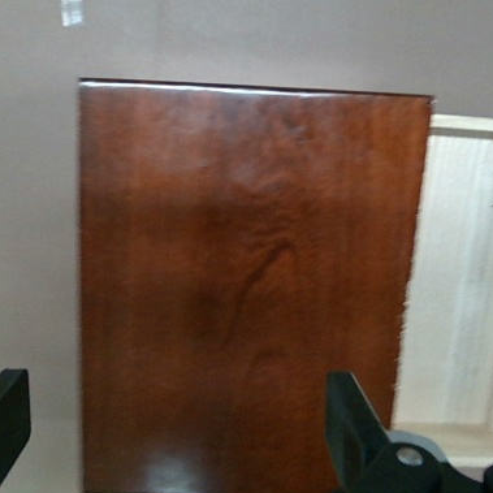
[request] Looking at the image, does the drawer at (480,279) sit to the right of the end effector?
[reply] Yes.
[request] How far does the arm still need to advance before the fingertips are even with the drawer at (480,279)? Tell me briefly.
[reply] The along-axis distance from the fingertips to the drawer at (480,279) works out to 321 mm.
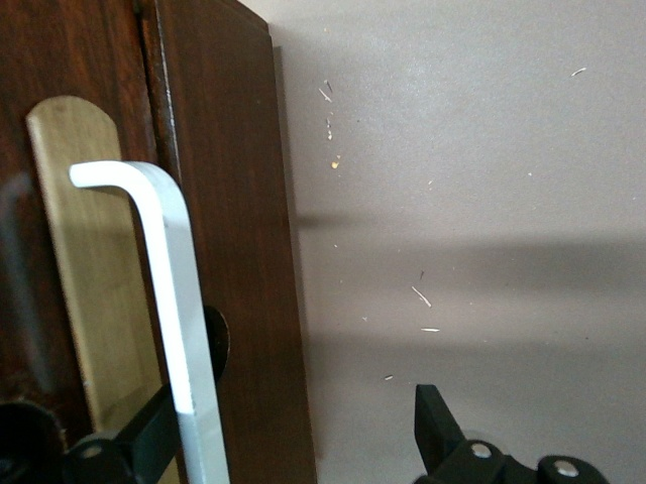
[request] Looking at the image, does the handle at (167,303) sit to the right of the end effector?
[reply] No.
